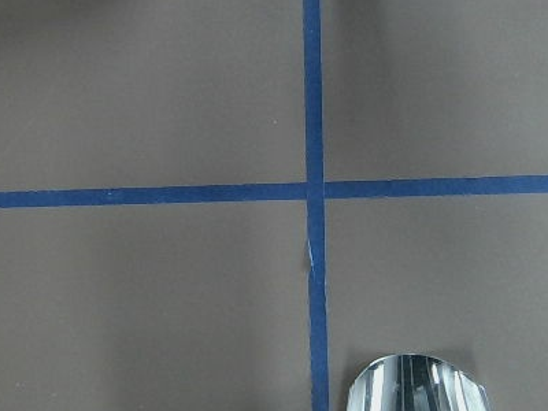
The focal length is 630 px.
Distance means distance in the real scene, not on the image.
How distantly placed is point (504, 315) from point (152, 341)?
0.20 meters

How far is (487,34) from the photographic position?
0.37 metres

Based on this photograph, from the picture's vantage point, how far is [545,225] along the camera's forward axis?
358 millimetres

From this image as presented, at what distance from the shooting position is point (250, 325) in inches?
14.42

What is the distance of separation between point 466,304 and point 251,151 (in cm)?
14.9

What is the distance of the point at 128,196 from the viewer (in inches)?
14.80

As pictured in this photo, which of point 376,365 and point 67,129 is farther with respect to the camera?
point 67,129

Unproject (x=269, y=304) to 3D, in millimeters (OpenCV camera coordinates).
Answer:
(-3, 57, 366)

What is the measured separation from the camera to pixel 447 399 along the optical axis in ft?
1.13

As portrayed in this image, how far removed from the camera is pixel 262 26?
1.232ft

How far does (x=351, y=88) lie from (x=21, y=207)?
0.692ft

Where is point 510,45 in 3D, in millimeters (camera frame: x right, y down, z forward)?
(134, -91, 365)

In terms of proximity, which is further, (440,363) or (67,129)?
(67,129)

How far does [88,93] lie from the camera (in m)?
0.38

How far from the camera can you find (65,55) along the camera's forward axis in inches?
15.10

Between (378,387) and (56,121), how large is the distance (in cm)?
24.5

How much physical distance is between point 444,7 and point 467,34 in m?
0.02

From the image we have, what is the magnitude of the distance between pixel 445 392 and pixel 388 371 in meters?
0.03

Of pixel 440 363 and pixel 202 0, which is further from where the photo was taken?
pixel 202 0

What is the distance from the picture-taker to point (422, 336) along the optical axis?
0.36 m

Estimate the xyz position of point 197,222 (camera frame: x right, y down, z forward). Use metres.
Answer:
(-0.045, 0.010, 0.372)
